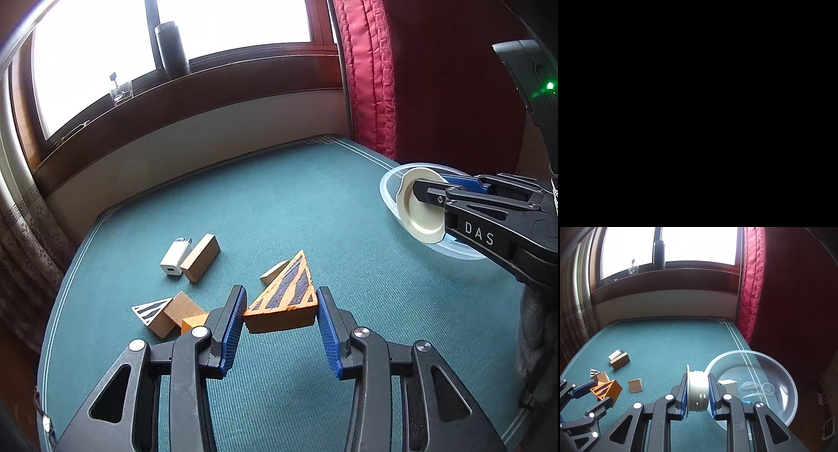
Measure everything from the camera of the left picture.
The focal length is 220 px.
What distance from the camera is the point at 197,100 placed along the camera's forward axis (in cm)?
43.0

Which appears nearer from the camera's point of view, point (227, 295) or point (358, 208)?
point (227, 295)

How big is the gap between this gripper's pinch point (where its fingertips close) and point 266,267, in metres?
0.11

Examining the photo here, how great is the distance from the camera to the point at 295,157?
18.92 inches

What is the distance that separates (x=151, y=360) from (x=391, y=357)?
0.09 meters

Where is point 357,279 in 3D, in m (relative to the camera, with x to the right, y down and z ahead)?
(0.081, 0.046, 0.207)

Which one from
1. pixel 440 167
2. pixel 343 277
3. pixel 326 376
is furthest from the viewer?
pixel 440 167

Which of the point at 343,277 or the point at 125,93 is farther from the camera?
the point at 125,93

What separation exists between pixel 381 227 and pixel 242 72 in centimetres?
48.7

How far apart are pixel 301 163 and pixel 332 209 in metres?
0.19

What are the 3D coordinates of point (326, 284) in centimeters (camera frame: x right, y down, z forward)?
(4.8, 4.9, 21.1)

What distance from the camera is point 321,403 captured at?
12.4 centimetres

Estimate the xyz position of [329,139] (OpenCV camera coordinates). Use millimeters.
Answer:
(145, -277, 560)

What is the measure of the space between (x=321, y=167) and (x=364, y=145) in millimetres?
177

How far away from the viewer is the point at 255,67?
419mm

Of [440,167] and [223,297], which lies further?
[440,167]

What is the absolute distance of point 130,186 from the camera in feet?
1.65

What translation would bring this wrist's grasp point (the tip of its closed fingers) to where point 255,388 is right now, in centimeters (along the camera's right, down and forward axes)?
(-2.0, 9.0, 1.0)

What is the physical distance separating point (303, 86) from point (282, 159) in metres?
0.24

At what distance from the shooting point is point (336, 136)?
569mm

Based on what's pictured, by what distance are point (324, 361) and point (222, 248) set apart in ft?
0.63

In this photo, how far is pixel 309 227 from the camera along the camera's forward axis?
282 mm

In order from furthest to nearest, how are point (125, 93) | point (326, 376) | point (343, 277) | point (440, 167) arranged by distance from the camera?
point (125, 93), point (440, 167), point (343, 277), point (326, 376)

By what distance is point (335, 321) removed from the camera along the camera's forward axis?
0.279 feet

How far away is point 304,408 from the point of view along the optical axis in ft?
0.40

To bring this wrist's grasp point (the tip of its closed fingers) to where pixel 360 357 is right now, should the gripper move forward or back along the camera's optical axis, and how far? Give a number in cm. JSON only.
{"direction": "back", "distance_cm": 6.5}

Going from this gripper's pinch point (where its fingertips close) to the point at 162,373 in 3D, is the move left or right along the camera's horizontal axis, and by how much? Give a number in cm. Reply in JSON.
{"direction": "left", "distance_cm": 4.5}
